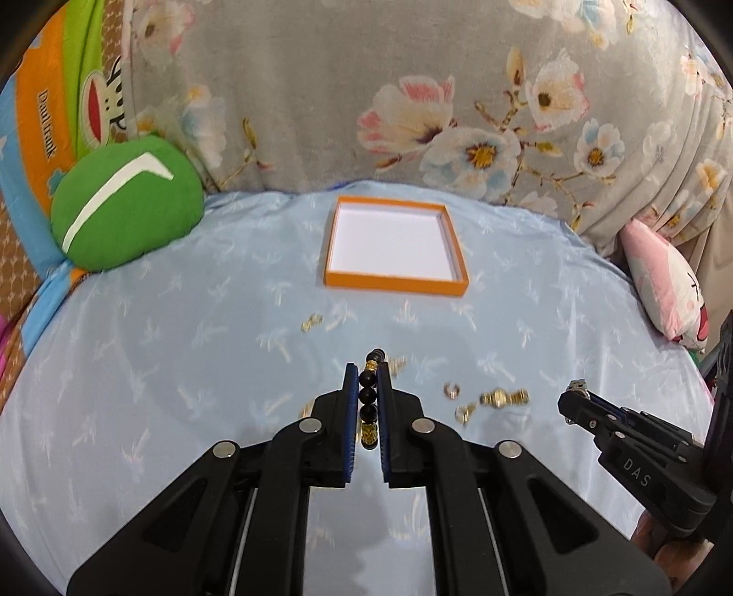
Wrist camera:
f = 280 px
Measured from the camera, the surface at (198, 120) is 40.8 centimeters away.
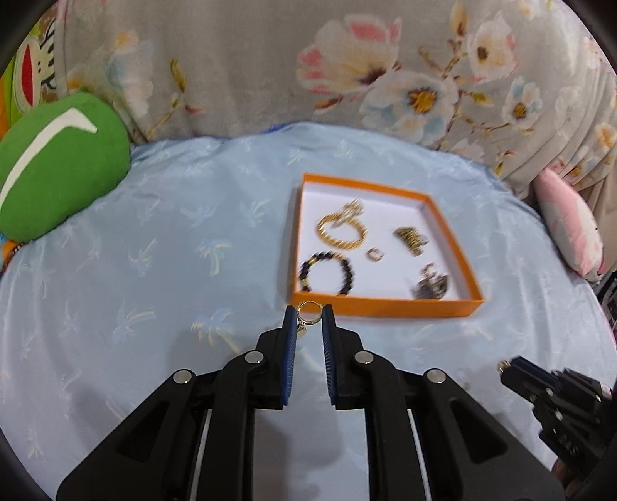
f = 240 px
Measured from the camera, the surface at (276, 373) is 7.3 centimeters away.
